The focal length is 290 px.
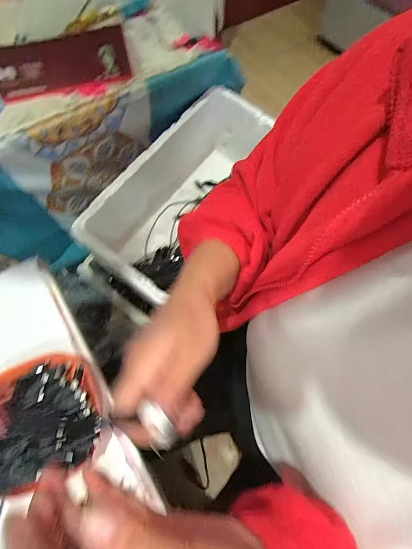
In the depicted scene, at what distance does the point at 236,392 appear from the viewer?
517 mm

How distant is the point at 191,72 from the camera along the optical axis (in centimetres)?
62.4

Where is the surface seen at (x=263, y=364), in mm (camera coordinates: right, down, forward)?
(55, 86, 278)

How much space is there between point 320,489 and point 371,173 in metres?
0.235

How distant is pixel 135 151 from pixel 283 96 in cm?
118.5

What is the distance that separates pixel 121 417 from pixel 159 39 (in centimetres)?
70.7

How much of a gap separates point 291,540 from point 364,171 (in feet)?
0.725

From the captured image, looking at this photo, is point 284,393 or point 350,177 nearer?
point 350,177

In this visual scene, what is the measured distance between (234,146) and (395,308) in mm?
754

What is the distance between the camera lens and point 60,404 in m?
0.321

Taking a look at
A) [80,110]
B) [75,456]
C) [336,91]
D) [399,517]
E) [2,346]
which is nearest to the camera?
[399,517]

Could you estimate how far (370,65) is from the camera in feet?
0.601

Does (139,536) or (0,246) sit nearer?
(139,536)

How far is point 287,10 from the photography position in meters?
1.283

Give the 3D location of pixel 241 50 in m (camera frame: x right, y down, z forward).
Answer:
(0.169, -1.066, 1.397)

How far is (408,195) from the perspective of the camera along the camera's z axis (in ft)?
0.518

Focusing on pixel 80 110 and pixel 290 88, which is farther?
pixel 290 88

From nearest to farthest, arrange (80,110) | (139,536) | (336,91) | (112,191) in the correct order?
(139,536)
(336,91)
(80,110)
(112,191)

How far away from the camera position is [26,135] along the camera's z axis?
0.516m

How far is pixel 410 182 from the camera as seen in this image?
15.6cm

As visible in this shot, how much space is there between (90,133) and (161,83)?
183mm

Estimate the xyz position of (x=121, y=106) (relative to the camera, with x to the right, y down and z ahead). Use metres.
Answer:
(-0.171, -0.337, 0.584)

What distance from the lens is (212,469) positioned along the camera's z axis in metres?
0.760
